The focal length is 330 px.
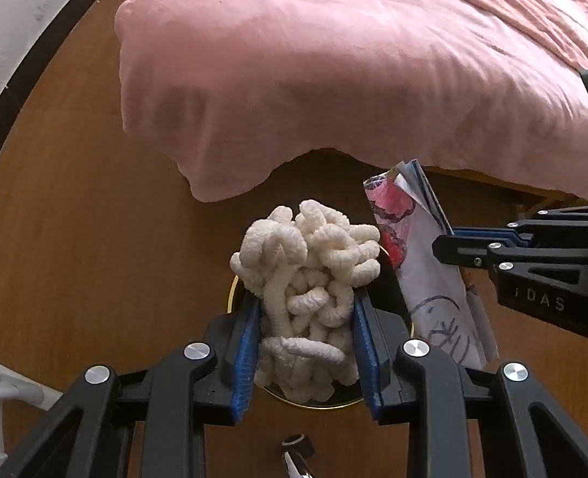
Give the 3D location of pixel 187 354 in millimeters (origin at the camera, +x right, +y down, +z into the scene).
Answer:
(-27, 30, 79)

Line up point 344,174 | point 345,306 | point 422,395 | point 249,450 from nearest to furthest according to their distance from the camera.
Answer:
point 422,395 → point 345,306 → point 249,450 → point 344,174

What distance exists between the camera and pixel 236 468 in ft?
1.773

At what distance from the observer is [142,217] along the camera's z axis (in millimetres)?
675

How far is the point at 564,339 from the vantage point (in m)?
0.751

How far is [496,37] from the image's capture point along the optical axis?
43.8 centimetres

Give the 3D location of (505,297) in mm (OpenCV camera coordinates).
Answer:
(94, 29, 126)

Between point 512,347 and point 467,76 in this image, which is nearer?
point 467,76

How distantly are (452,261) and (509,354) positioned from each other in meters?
0.769

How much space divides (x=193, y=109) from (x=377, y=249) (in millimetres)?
317

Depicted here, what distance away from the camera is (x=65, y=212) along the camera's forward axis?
645mm

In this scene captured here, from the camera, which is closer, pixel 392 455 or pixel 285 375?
pixel 285 375

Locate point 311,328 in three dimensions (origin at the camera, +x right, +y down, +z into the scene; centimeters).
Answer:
(0.5, 3.0, 10.7)

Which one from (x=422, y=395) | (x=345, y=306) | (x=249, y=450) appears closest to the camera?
(x=422, y=395)

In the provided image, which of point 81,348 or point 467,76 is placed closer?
point 467,76

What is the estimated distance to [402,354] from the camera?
0.251 ft

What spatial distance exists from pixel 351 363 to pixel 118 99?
3.015 feet

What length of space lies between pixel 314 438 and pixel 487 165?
614mm

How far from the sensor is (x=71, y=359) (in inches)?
21.71

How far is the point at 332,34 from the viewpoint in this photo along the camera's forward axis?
12.24 inches

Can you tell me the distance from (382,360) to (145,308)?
639 millimetres

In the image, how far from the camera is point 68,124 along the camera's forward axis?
0.711 m

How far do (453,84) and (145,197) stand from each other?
641 mm
